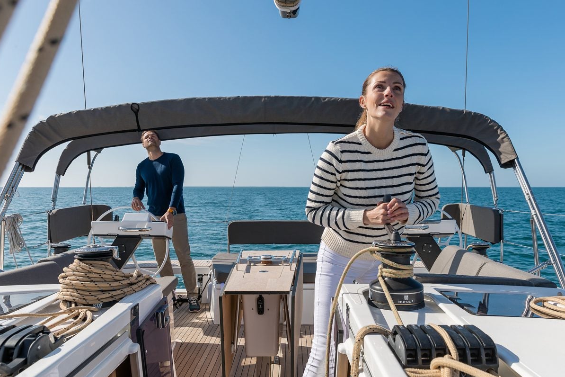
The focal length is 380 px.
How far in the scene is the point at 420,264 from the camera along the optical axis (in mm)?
3977

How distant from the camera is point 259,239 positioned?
4011mm

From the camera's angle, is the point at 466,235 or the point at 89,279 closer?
the point at 89,279

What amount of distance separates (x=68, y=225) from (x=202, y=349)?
1555 mm

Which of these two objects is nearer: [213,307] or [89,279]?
[89,279]

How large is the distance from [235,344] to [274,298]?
1.43 ft

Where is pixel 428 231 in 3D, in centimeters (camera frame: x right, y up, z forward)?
(101, -30, 265)

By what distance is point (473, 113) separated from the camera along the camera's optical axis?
2.58m

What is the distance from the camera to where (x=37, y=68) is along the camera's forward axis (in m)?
0.23

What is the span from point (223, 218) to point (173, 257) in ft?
72.2

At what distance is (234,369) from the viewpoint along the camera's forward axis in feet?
7.36

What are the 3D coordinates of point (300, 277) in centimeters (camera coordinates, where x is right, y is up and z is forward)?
(11, -56, 238)

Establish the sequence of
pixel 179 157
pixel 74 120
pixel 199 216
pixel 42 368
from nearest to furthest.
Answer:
pixel 42 368 < pixel 74 120 < pixel 179 157 < pixel 199 216

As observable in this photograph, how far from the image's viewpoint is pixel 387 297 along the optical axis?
83 cm

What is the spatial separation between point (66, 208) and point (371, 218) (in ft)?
9.14

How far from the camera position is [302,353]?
2.47 meters

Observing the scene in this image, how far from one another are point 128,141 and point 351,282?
275 cm

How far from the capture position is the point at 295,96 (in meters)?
2.76

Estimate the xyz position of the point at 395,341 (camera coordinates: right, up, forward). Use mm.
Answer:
(187, -254, 633)

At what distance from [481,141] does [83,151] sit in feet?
10.6

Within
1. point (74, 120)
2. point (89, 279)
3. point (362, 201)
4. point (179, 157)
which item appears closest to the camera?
point (89, 279)

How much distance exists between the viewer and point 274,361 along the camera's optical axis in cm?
230

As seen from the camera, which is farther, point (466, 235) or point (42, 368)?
point (466, 235)
